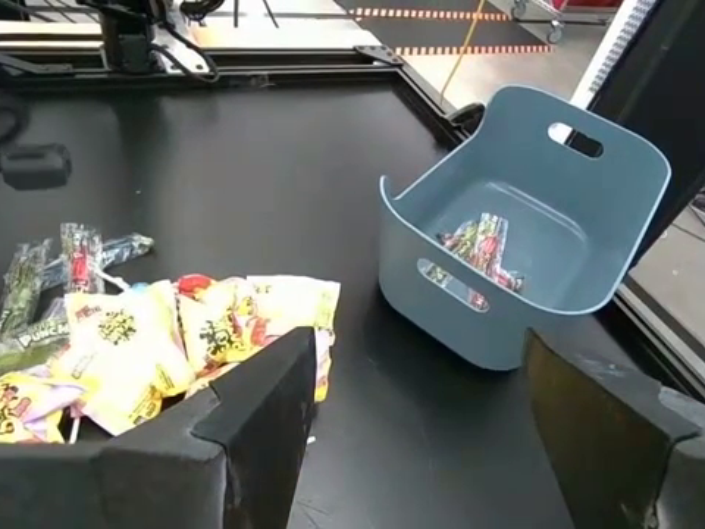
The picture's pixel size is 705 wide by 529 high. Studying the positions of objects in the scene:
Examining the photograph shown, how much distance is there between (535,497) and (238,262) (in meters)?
0.303

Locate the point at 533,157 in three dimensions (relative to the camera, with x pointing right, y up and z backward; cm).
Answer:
(20.5, 12.0, -52.9)

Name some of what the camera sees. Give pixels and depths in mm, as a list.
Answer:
- blue-grey bin (522, 241): 512 mm

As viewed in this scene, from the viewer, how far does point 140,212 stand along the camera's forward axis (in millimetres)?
450

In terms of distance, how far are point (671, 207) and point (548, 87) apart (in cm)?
167.1

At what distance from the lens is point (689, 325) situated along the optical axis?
5.721ft

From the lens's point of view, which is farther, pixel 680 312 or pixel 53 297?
pixel 680 312

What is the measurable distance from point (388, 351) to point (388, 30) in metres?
2.987

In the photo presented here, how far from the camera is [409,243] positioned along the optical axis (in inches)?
13.82

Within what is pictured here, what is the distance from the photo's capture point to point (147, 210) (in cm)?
45.2

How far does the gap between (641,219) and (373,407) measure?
0.272m

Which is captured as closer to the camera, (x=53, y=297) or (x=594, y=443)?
(x=594, y=443)

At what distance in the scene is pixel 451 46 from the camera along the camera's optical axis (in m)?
3.001

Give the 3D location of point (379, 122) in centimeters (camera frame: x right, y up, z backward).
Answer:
(3.8, 19.2, -64.7)

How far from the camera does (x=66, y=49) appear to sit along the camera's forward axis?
1.872 ft

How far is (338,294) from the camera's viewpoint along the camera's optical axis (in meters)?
0.419

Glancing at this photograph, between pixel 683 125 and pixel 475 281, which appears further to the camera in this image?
pixel 683 125

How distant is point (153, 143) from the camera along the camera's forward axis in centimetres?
52.1
